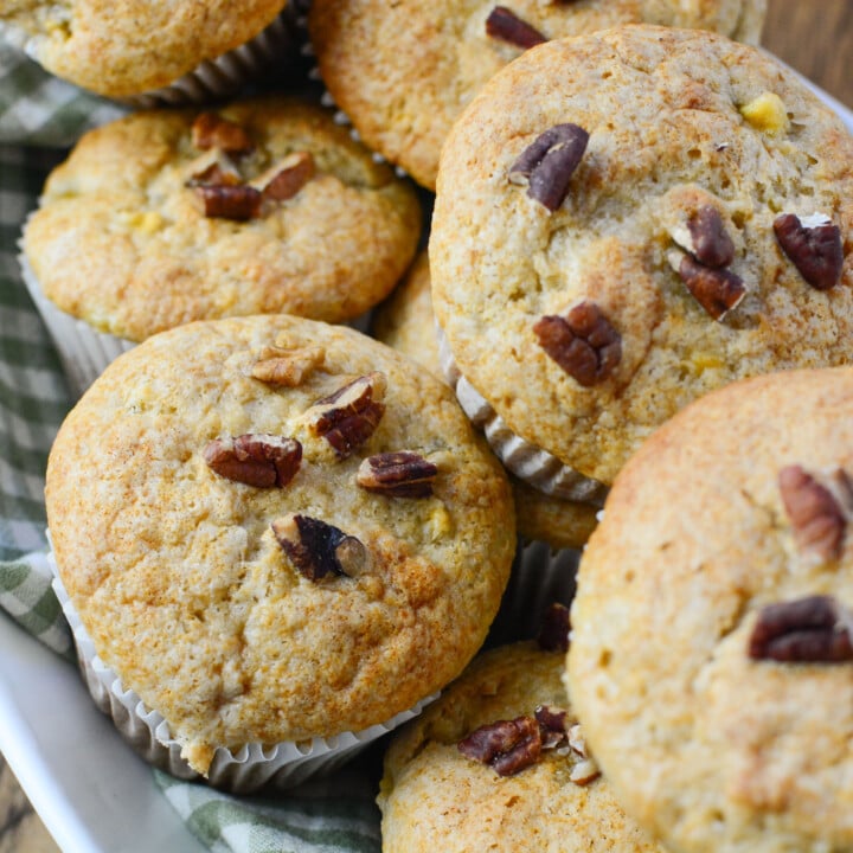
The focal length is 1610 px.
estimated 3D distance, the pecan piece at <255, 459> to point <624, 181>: 7.1 centimetres.
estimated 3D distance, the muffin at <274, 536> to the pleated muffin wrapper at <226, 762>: 3.8 centimetres.
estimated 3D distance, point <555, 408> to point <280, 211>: 8.1 centimetres.
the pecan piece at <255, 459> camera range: 25.0 centimetres.
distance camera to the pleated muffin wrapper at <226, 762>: 25.5 centimetres.
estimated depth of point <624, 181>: 24.7 centimetres.
